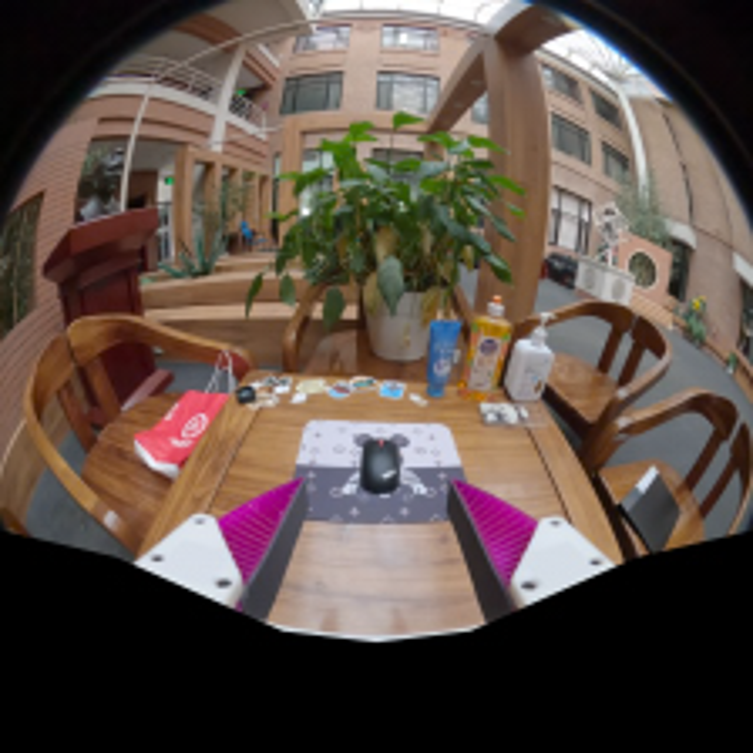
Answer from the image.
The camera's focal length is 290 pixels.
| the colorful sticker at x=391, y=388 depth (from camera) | 62.4 cm. |
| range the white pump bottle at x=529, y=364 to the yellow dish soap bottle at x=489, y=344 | 10.9 cm. |
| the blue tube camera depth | 54.7 cm. |
